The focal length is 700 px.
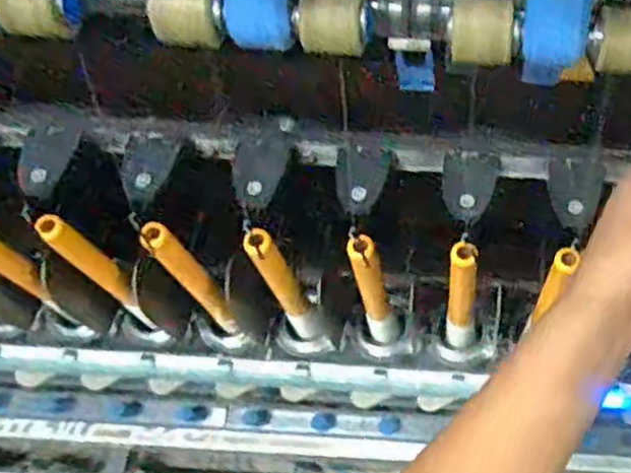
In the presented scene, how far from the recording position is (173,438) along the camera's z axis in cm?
94.2

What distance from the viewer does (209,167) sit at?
0.53 metres

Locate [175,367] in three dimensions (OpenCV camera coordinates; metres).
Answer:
(-0.122, 0.121, 0.670)

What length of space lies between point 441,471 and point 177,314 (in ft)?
1.17

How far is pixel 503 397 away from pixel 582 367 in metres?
0.04

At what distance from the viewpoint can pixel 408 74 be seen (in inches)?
15.73

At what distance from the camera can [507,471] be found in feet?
1.15

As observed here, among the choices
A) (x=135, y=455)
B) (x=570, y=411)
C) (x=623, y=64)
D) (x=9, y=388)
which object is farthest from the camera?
(x=135, y=455)

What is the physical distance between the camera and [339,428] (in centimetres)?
76.4

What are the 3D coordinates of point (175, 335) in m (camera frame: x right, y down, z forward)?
(-0.121, 0.091, 0.668)

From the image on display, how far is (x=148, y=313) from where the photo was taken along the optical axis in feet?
2.10

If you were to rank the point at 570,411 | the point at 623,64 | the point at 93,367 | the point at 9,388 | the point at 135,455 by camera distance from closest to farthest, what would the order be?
1. the point at 623,64
2. the point at 570,411
3. the point at 93,367
4. the point at 9,388
5. the point at 135,455

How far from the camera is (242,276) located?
58.7cm

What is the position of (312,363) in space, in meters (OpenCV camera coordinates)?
(0.000, 0.115, 0.638)

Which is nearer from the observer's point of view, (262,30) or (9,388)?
(262,30)

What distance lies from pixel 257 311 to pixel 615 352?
346mm

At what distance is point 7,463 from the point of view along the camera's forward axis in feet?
4.38

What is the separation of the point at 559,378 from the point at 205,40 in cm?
24.2

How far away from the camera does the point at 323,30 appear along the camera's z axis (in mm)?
344

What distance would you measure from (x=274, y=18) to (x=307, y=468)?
1092 millimetres

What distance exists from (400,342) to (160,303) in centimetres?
20.9

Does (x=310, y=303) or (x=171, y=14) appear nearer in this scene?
(x=171, y=14)

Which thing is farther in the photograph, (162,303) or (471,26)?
(162,303)
